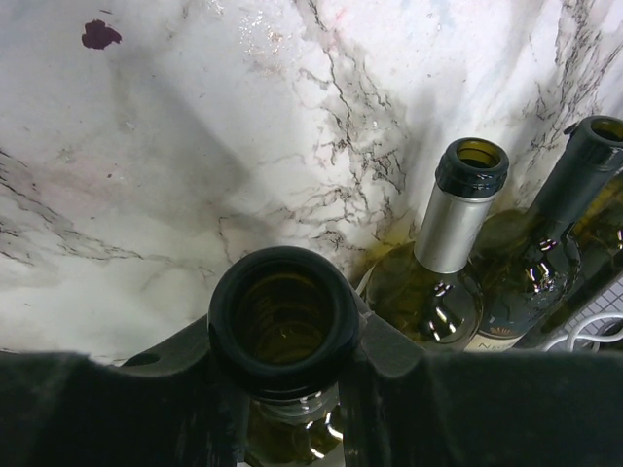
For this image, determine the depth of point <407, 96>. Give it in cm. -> Roughly 17.5 centimetres
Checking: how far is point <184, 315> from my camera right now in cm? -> Roughly 22.4 centimetres
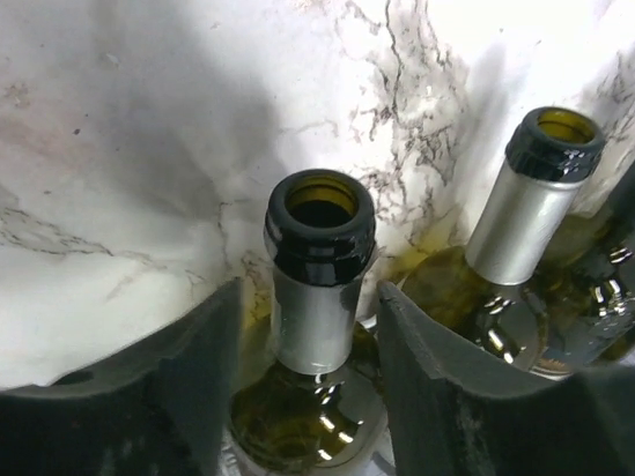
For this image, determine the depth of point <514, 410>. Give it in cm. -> Roughly 4.4 centimetres
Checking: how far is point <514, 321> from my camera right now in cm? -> Roughly 20.4 centimetres
